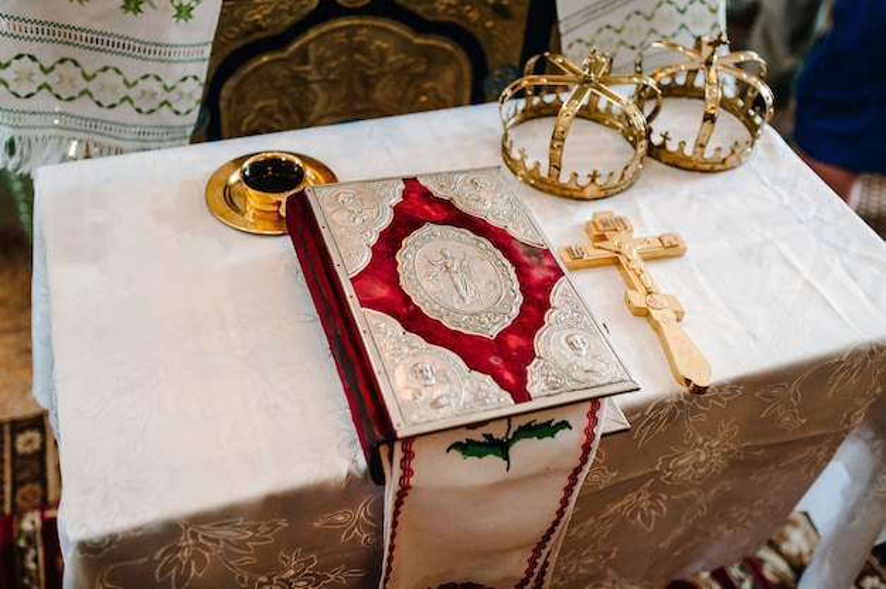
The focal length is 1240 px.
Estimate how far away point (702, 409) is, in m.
1.359
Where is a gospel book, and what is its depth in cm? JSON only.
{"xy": [445, 303], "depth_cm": 127.7}
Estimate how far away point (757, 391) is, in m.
1.375
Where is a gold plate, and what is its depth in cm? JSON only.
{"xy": [237, 200], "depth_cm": 147.2}
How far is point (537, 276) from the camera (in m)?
1.322
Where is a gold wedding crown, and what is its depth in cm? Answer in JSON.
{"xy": [568, 108], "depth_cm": 148.3}
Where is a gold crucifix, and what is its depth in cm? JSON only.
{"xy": [643, 288], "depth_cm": 141.3}
